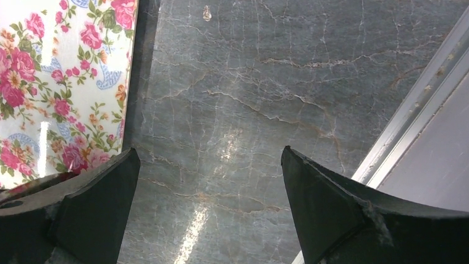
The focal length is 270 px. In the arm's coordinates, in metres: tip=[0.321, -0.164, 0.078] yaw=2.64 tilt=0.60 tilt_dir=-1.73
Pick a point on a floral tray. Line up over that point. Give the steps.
Floral tray: at (43, 27)
Where the gripper would land: (230, 117)
Offset right in the image ≈ -0.163 m
Offset up in the image ≈ 0.070 m
Image right, in the arm's axes = (cos(yaw), sin(yaw)) = (cos(2.64), sin(2.64)) = (-0.877, 0.481)
Image up, in the arm's axes = (-sin(yaw), cos(yaw)) = (-0.481, -0.877)
Move = offset right × image right + offset up × image up = -0.163 × (-0.877, 0.481) + 0.070 × (-0.481, -0.877) = (0.109, -0.140) m
Goal = tip + move = (0.321, -0.164) + (0.109, -0.140) = (0.430, -0.304) m
Distance to move = √(0.109² + (-0.140)²) = 0.177 m
Lined up already (within 0.02 m)? 0.177 ≥ 0.02, so no
